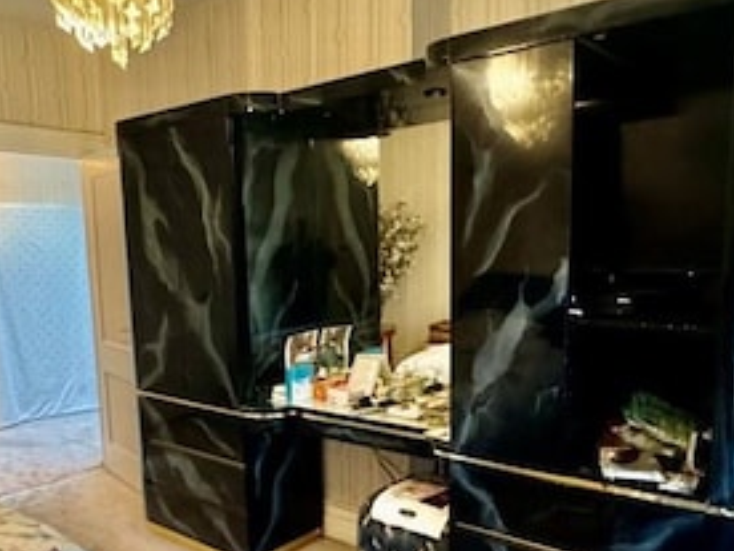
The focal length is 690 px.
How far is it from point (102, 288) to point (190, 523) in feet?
5.35

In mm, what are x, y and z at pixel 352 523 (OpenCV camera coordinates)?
(-80, 1205, 3195)

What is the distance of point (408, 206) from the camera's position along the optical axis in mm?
3119

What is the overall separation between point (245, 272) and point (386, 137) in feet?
2.97

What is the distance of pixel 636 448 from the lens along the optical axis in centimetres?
203

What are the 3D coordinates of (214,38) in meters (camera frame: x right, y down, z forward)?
(-0.78, -1.15, 3.54)

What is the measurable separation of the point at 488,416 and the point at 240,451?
1220 mm

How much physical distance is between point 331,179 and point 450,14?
820 mm

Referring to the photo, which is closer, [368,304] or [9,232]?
[368,304]

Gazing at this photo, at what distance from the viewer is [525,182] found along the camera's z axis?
2081 mm

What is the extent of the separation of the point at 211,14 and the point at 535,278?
233cm

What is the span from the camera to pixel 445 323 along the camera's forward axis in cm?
303

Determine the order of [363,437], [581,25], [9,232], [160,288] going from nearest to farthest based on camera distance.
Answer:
[581,25] < [363,437] < [160,288] < [9,232]

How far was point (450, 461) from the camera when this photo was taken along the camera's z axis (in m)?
2.24

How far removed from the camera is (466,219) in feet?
7.21

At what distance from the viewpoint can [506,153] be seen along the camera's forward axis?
2.11m

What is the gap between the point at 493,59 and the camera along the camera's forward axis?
2.12 metres

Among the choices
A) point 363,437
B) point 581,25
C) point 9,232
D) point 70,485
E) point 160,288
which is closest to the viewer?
point 581,25

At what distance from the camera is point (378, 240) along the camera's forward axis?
320 centimetres

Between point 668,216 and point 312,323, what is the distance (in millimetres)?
1504

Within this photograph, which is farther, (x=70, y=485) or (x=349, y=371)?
(x=70, y=485)

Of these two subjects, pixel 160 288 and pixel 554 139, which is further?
pixel 160 288

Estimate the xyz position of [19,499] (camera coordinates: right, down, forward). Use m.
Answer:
(-2.06, 1.33, 3.79)
